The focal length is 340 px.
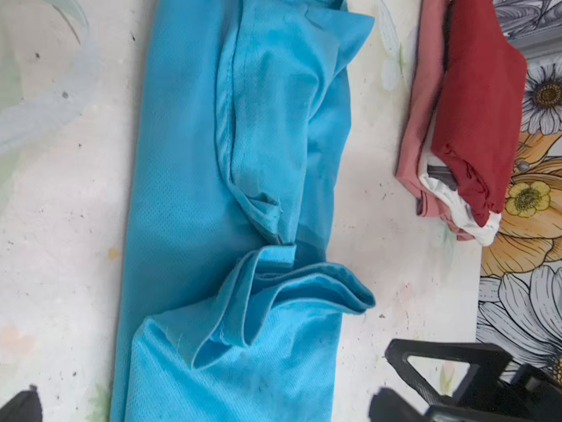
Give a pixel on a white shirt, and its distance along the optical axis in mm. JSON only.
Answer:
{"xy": [462, 210], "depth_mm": 512}

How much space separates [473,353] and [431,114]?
25.1 cm

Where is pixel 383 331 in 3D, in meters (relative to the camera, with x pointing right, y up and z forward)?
(0.108, -0.126, 0.409)

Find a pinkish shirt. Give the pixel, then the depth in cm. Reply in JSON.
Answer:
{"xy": [421, 100], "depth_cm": 41.7}

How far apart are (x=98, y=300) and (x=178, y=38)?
143 millimetres

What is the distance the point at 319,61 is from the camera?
24.3cm

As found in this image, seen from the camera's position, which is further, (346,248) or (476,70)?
(476,70)

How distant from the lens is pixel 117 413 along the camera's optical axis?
169mm

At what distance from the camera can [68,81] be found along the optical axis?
0.150 metres

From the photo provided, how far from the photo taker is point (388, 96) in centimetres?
39.6

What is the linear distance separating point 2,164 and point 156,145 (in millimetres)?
74

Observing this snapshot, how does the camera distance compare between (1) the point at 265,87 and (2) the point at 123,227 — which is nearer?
(2) the point at 123,227

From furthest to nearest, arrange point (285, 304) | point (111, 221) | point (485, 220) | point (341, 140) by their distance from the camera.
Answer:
point (485, 220) → point (341, 140) → point (285, 304) → point (111, 221)

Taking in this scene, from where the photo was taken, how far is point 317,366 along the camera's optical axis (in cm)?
27.5

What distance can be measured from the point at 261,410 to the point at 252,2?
9.40 inches

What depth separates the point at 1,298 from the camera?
129 millimetres

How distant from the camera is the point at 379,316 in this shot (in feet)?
1.313

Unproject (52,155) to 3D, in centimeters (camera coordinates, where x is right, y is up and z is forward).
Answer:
(-11.1, 2.6, 14.5)

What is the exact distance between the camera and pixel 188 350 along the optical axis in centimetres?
15.5
